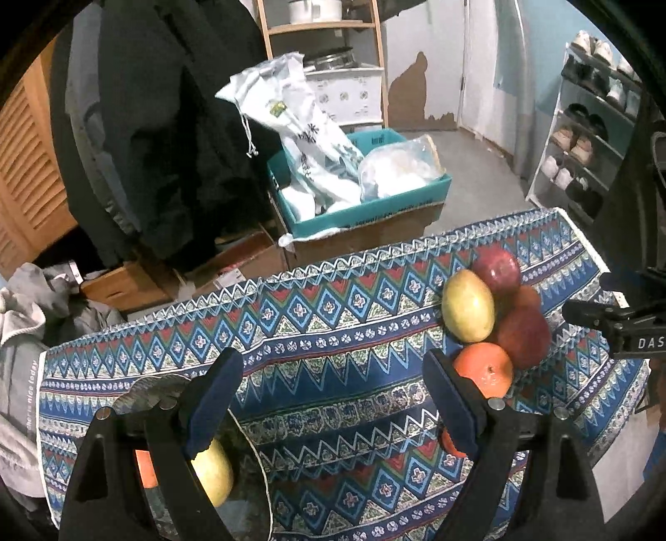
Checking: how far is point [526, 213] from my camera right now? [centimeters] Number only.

35.1

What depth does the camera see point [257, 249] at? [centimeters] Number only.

68.7

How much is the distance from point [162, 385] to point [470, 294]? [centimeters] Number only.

34.1

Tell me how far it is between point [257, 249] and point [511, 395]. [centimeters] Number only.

66.3

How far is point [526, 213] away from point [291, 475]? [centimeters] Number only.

51.7

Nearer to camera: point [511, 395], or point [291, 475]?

point [291, 475]

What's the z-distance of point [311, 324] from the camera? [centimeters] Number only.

27.7

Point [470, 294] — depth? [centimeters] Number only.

23.4

